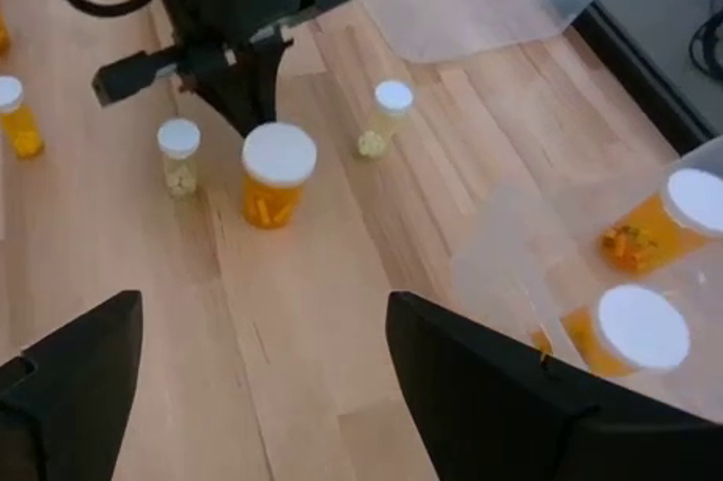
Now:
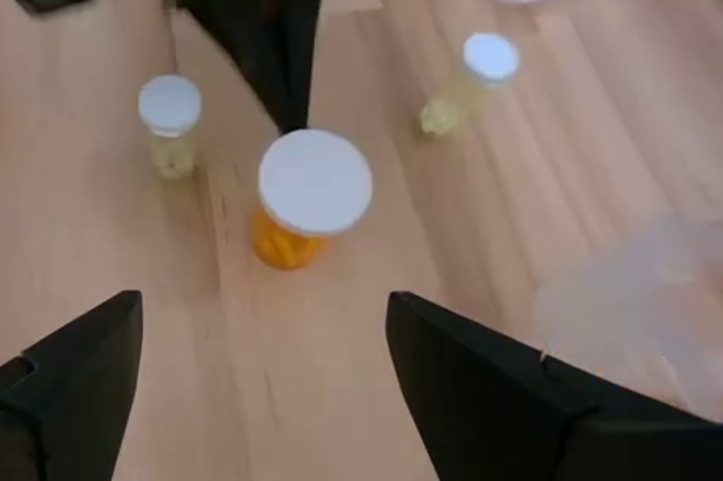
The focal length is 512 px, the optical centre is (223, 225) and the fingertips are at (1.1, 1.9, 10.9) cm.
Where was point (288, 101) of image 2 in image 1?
[259, 120]
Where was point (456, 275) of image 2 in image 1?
[392, 252]
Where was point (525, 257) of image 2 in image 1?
[441, 236]
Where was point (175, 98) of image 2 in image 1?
[182, 133]
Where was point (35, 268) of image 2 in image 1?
[85, 261]
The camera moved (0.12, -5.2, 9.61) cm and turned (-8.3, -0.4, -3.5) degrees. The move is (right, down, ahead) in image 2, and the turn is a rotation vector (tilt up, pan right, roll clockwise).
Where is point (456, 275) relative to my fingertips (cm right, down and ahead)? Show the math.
In image 1: (392, 252)
Lens distortion: small
Corrected for the turn = (392, 252) rotated by (8.3, 0.4, 3.5) degrees = (397, 188)
Parallax in y = 188 - 275 = -87 px
Pixels from centre = 188 - 225 = -37 px
Depth = (focal length * move down - pixels from centre * move ahead) / parallax = (512 * (-5.2) - (-37) * 9.61) / (-87) = (-2662.4 - (-355.57)) / (-87) = -2306.83 / (-87) = 26.5 cm
Right of the camera = (x - centre x) * depth / focal length = (456 - 223) * 26.5 / 512 = 12.1 cm
Down from the camera = (y - centre y) * depth / focal length = (275 - 225) * 26.5 / 512 = 2.6 cm
From the fingertips = (right, down, depth) - fingertips = (12.1, 2.6, 26.5) - (1.1, 1.9, 10.9) = (11.0, 0.7, 15.6) cm
Is that point where the fingertips would close? no
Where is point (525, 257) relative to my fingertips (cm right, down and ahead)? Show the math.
In image 1: (441, 236)
Lens distortion: small
Corrected for the turn = (441, 236) rotated by (8.3, 0.4, 3.5) degrees = (448, 175)
Parallax in y = 175 - 257 = -82 px
Pixels from centre = 175 - 225 = -50 px
Depth = (focal length * move down - pixels from centre * move ahead) / parallax = (512 * (-5.2) - (-50) * 9.61) / (-82) = (-2662.4 - (-480.5)) / (-82) = -2181.9 / (-82) = 26.6 cm
Right of the camera = (x - centre x) * depth / focal length = (525 - 223) * 26.6 / 512 = 15.7 cm
Down from the camera = (y - centre y) * depth / focal length = (257 - 225) * 26.6 / 512 = 1.7 cm
From the fingertips = (right, down, depth) - fingertips = (15.7, 1.7, 26.6) - (1.1, 1.9, 10.9) = (14.6, -0.2, 15.7) cm
Is that point where the fingertips would close? no
